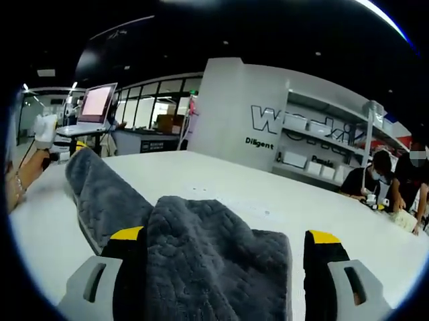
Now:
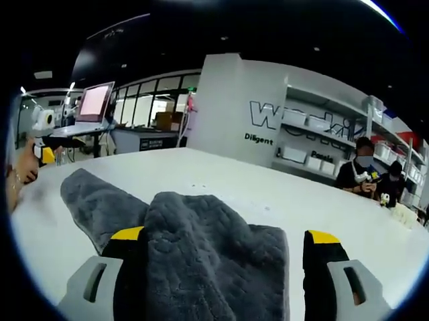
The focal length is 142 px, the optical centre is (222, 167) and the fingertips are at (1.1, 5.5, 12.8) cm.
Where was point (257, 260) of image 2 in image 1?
[261, 264]
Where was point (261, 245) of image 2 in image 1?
[264, 249]
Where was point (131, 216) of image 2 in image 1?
[134, 218]
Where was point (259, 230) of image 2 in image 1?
[262, 235]
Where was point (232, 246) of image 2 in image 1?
[236, 250]
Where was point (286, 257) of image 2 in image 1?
[289, 262]
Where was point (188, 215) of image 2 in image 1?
[191, 219]
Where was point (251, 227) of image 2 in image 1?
[254, 232]
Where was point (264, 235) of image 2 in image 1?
[267, 240]
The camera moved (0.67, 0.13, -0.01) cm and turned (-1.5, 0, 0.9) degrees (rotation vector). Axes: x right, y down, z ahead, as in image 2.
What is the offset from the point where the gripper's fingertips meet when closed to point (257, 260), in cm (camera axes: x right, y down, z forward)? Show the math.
In image 1: (261, 264)
Lens distortion: too large to triangulate
Depth by eye ≈ 16.3 cm
Right of the camera ≈ 4.9 cm
Down from the camera ≈ 13.1 cm
Offset = (right, down, depth) − fingertips = (4.9, 13.1, 16.3) − (1.1, 5.5, 12.8) = (3.8, 7.6, 3.5) cm
Between the fingers? no
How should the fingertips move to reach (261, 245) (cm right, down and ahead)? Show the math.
In image 1: (264, 249)
Lens distortion: too large to triangulate
Depth by eye ≈ 18.1 cm
Right of the camera ≈ 5.7 cm
Down from the camera ≈ 11.5 cm
Offset = (right, down, depth) − fingertips = (5.7, 11.5, 18.1) − (1.1, 5.5, 12.8) = (4.6, 6.0, 5.3) cm
Between the fingers? no
